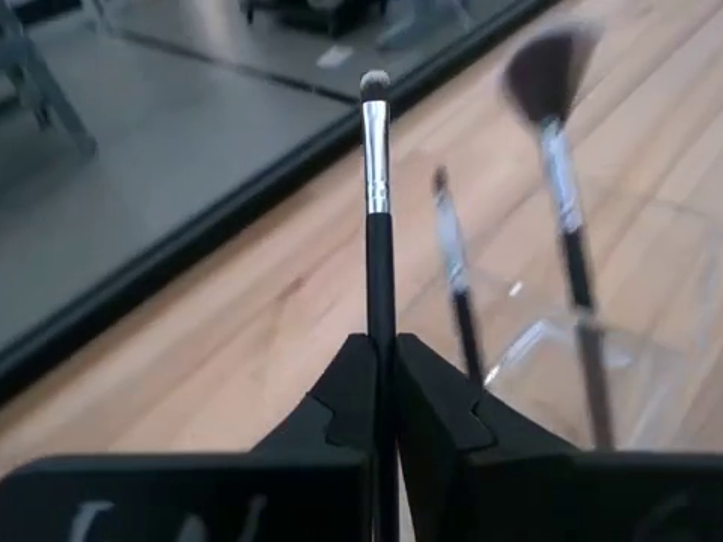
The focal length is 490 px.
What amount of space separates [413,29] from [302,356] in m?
2.69

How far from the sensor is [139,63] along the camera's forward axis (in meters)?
2.99

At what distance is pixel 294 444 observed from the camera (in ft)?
0.20

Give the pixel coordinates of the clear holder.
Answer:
[637,303]

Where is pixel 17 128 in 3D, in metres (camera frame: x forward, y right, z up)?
(2.581, -1.891, 0.783)

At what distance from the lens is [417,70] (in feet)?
1.32

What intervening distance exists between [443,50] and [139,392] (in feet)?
1.17

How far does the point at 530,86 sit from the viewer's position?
159 mm

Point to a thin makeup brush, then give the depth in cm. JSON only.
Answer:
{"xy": [377, 197], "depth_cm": 11.1}

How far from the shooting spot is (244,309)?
265mm

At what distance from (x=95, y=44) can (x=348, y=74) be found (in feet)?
7.30

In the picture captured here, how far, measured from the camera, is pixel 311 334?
0.25 m

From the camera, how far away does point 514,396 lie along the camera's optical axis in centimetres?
20.4

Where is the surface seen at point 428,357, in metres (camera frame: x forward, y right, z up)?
(0.092, 0.012, -0.016)

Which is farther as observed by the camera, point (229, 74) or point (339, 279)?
point (229, 74)

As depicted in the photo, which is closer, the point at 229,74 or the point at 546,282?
the point at 546,282

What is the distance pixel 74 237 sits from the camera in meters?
1.82

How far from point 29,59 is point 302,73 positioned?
1.21 m

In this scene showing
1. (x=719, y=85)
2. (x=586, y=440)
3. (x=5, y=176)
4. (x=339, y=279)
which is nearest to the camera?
(x=586, y=440)
